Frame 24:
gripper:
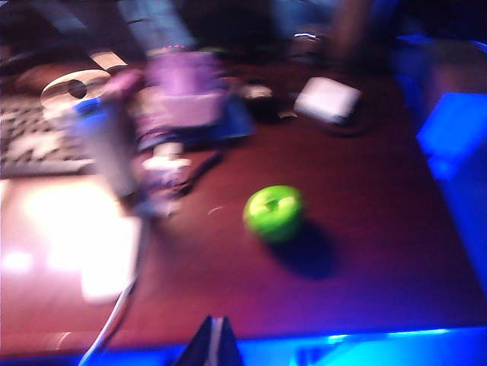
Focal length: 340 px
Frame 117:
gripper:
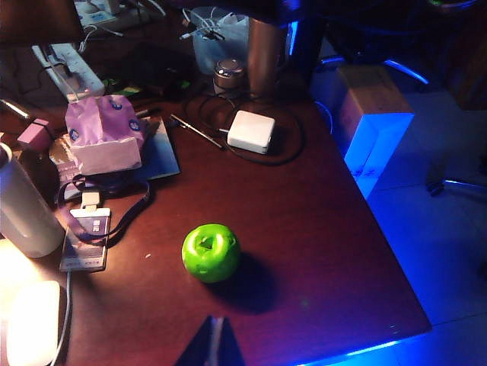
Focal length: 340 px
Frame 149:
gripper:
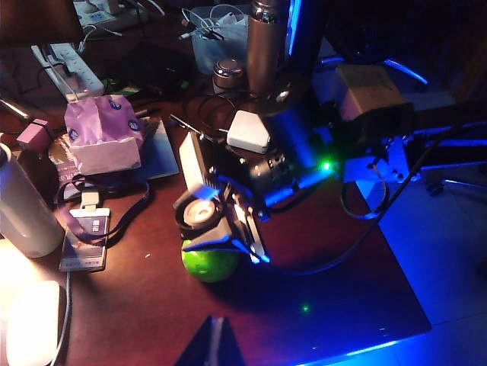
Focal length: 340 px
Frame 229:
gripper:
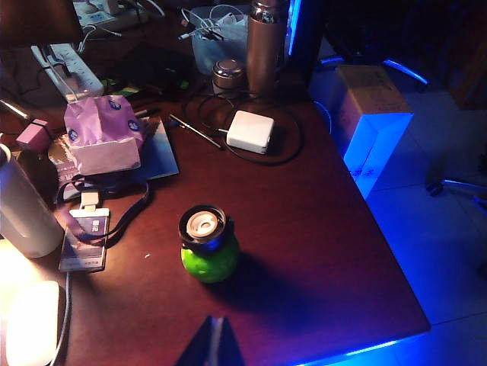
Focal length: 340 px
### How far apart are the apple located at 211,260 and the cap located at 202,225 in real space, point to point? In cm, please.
5.1 cm

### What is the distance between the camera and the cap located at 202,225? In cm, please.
43.8 cm

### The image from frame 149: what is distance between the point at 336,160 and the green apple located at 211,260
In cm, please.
21.2 cm

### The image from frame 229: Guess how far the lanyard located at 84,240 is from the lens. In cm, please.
52.7 cm

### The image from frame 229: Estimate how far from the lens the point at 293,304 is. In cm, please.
49.6 cm

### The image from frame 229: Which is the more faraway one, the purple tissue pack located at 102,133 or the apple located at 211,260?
The purple tissue pack

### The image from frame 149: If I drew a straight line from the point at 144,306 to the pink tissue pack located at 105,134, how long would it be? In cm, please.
26.8 cm

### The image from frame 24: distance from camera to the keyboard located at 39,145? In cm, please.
58.7 cm

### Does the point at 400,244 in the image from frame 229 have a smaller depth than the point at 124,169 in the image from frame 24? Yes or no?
No

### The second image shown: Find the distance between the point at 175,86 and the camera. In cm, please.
76.0 cm

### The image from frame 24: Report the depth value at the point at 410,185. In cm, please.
58.2 cm

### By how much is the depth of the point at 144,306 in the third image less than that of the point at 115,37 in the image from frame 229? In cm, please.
40.1 cm

